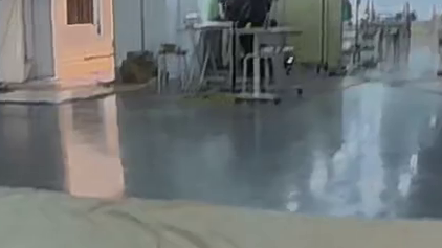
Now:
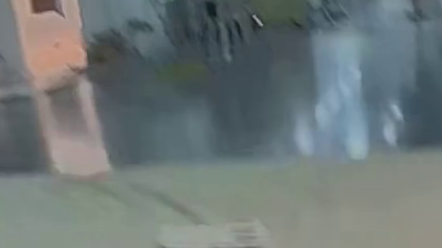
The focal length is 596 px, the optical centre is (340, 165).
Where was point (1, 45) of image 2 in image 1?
[33, 49]
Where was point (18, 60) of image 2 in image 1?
[48, 66]
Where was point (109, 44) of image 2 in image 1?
[140, 63]
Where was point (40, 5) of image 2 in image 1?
[76, 16]
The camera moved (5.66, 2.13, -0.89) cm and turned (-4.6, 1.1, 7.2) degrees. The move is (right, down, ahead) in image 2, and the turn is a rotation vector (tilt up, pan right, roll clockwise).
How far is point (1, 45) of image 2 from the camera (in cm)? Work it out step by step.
Same point in image 1: (33, 49)
Lens distortion: too large to triangulate
Depth: about 720.7 cm
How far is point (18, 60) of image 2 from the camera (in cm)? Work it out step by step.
Same point in image 1: (48, 66)
Lens distortion: too large to triangulate
Depth: about 727.4 cm
